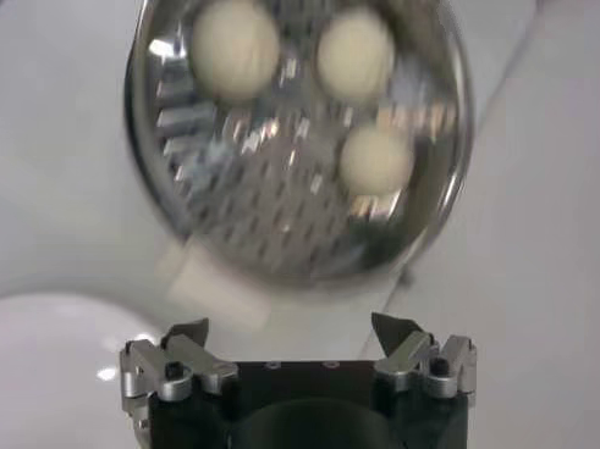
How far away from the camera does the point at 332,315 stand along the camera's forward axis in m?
0.57

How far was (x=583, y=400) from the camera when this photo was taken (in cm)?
37.6

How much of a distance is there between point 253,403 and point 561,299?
16.87 inches

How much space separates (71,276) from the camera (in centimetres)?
42.0

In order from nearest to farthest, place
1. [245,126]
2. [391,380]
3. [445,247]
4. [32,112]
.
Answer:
[391,380], [245,126], [32,112], [445,247]

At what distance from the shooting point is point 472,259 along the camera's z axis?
1.845ft

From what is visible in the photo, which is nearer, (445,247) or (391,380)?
(391,380)

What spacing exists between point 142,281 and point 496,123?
596 mm

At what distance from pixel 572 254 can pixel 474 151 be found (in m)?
0.26

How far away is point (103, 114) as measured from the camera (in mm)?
433

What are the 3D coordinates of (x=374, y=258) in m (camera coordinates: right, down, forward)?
(0.069, 0.032, 0.380)

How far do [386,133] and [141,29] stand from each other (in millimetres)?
234

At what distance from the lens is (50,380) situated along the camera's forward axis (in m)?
0.41

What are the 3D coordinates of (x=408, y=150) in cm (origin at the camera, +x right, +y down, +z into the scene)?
(10.2, -7.0, 39.0)

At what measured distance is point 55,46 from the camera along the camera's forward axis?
1.354 feet

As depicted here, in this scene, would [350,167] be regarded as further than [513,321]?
No

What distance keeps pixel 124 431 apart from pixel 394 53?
49.3 centimetres

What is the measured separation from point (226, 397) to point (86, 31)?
1.458 ft

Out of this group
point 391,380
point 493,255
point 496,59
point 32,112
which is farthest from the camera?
point 496,59

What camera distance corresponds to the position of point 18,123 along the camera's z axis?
1.306 ft

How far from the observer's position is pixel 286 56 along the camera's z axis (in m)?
0.37

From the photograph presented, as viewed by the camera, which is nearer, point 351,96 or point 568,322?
point 351,96

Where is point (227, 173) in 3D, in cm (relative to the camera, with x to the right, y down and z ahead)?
(-6.4, -4.4, 35.0)
